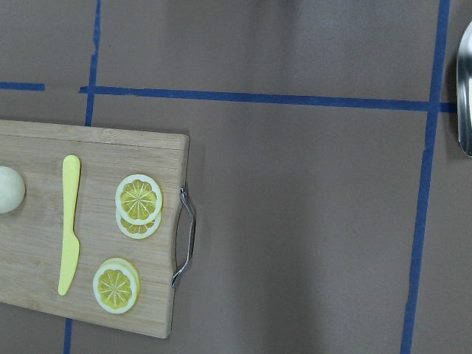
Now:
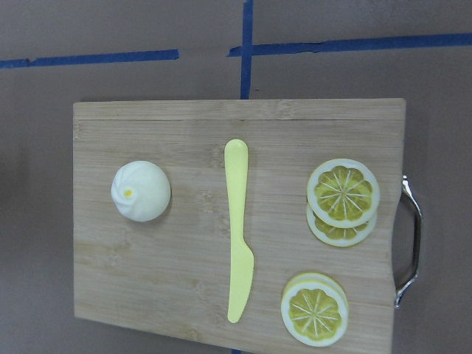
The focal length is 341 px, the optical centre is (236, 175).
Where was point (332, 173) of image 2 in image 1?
[132, 184]
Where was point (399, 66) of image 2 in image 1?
[188, 112]
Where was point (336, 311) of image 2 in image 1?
[129, 287]
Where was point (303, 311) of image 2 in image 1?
[107, 286]
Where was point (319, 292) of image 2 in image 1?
[119, 272]
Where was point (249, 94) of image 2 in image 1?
[91, 122]
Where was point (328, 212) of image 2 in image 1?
[127, 212]
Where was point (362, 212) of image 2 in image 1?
[149, 213]
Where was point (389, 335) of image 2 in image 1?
[167, 307]
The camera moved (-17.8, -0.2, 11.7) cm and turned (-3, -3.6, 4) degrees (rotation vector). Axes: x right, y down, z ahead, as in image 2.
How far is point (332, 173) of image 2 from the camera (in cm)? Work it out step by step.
In image 1: (132, 184)
Lens distortion: small
Corrected for the turn = (132, 184) rotated by (3, 3.6, -4) degrees = (155, 173)
Disparity in x = 155 - 332 = -177 px
Pixels from centre = 155 - 236 = -81 px
Depth = (focal length * move right - pixels from centre * move ahead) / disparity = (341 * (-17.8) - (-81) * 11.7) / (-177) = (-6069.8 - (-947.7)) / (-177) = -5122.1 / (-177) = 28.9 cm
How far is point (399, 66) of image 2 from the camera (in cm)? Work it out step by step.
In image 1: (188, 112)
Lens distortion: small
Corrected for the turn = (188, 112) rotated by (3, 3.6, -4) degrees = (204, 97)
Disparity in x = 204 - 399 = -195 px
Pixels from centre = 204 - 236 = -32 px
Depth = (focal length * move right - pixels from centre * move ahead) / disparity = (341 * (-17.8) - (-32) * 11.7) / (-195) = (-6069.8 - (-374.4)) / (-195) = -5695.4 / (-195) = 29.2 cm
